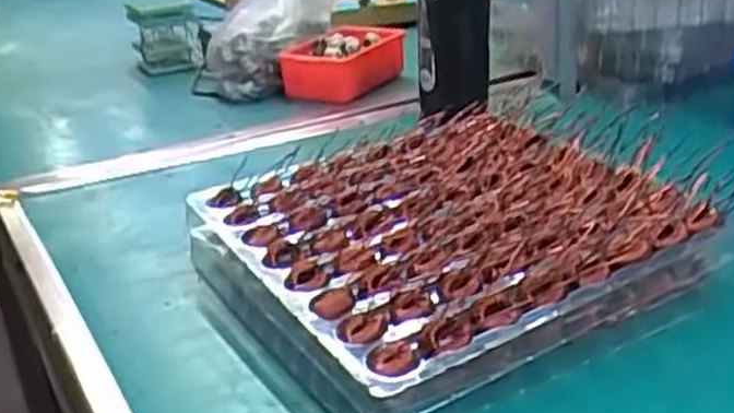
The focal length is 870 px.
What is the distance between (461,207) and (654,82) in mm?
494

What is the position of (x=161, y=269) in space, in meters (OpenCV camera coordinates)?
(-0.158, 0.048, 0.676)

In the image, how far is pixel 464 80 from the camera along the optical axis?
0.94 m

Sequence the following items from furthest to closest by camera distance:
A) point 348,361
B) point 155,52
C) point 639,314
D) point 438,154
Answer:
point 155,52 > point 438,154 > point 639,314 > point 348,361

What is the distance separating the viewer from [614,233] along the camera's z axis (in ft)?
1.79

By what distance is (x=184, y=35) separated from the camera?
131.7 cm

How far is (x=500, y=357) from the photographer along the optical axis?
479mm

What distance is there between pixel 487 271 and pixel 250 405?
15.8cm

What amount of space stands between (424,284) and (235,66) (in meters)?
0.62

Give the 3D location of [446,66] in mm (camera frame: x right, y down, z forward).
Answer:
(85, -150, 934)

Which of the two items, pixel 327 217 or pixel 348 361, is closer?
pixel 348 361

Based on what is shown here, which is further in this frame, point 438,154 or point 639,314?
point 438,154

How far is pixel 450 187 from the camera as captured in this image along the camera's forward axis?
0.64m

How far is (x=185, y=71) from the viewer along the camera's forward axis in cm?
118.1

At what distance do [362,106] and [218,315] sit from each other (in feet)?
1.65

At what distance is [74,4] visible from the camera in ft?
4.74

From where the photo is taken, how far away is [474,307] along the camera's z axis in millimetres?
497

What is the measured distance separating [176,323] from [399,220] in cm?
16.6

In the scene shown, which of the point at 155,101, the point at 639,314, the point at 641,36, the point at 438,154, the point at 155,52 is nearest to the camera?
the point at 639,314

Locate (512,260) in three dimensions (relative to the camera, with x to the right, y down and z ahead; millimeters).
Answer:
(88, 33, 524)

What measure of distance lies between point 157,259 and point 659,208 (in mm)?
381

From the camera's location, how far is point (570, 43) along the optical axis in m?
1.06

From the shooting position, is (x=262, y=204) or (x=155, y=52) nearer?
(x=262, y=204)
